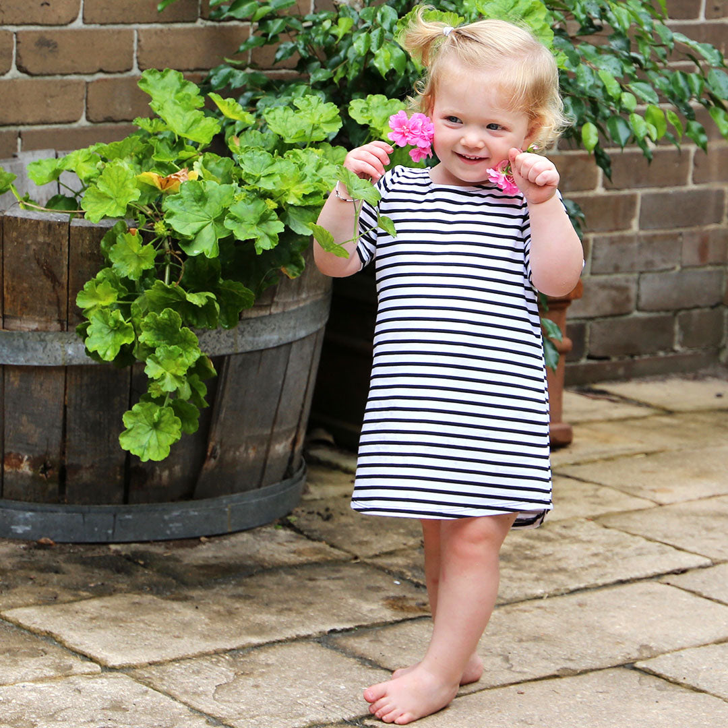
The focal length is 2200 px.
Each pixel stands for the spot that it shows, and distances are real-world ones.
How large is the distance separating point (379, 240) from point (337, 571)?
141 cm

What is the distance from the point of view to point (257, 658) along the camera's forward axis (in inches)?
165

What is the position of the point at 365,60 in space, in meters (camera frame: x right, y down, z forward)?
(0.00, -0.83, 6.01)

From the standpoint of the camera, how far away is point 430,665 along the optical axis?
151 inches

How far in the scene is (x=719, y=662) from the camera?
4.31 metres

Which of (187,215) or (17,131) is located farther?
(17,131)

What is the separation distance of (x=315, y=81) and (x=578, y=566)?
164cm

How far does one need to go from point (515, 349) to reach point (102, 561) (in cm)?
161

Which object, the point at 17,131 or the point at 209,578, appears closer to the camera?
the point at 209,578

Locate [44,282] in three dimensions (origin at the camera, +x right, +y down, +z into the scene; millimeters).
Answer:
(-709, -182, 4892)

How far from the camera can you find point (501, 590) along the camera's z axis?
197 inches

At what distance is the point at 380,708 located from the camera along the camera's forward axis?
12.4 feet

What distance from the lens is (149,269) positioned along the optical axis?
4623 millimetres

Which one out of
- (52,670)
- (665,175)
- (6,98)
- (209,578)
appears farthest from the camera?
(665,175)

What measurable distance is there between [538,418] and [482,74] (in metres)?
0.63

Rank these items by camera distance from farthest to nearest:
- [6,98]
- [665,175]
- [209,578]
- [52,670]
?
[665,175]
[6,98]
[209,578]
[52,670]

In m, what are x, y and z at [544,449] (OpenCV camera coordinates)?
(0.32, 0.15, 3.90)

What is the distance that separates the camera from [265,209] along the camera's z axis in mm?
4436

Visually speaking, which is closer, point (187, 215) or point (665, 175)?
point (187, 215)

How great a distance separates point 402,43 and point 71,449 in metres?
1.38

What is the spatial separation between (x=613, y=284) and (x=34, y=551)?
14.0ft

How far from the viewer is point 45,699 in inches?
147

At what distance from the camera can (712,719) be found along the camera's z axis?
383cm
